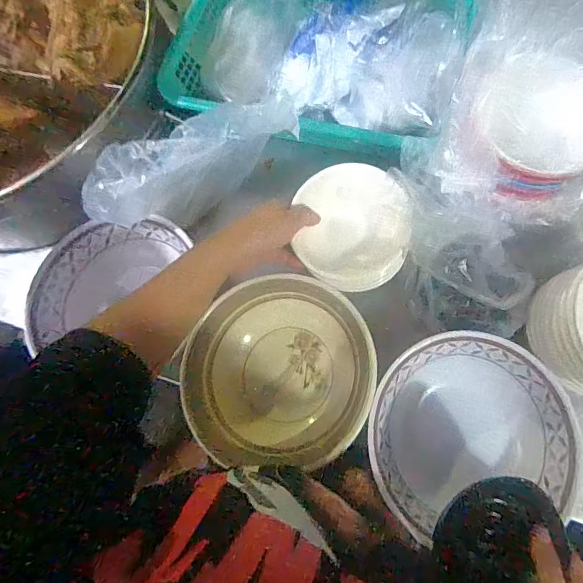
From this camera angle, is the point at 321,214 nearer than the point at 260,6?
Yes

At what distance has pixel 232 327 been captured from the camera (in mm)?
494

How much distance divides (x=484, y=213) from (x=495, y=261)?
49 mm

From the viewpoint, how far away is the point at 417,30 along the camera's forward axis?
39.5cm

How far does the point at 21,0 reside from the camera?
52.6cm

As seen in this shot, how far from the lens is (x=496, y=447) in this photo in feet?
1.437

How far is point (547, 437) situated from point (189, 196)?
0.468 m

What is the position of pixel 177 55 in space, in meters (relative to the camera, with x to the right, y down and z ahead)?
(-0.146, -0.307, 0.525)

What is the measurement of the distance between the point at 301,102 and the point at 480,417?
443 millimetres

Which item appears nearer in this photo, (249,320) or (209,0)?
(249,320)

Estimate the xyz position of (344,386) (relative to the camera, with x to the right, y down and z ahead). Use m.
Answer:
(0.063, 0.102, 0.473)

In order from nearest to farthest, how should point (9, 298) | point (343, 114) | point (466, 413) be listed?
point (466, 413) → point (343, 114) → point (9, 298)

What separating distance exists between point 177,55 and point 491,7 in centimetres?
38.9

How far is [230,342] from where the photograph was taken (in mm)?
499

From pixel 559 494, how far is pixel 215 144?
488 mm

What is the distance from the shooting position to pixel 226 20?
546 millimetres

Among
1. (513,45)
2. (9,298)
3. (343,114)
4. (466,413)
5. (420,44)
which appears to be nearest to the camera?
(513,45)

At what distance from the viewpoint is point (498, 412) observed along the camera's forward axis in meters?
0.439

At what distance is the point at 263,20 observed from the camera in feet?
1.804

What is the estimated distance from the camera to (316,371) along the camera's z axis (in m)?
0.494

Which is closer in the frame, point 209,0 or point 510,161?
point 510,161

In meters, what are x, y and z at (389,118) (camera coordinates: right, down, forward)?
(0.110, -0.195, 0.432)

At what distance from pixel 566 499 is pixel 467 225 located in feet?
0.890
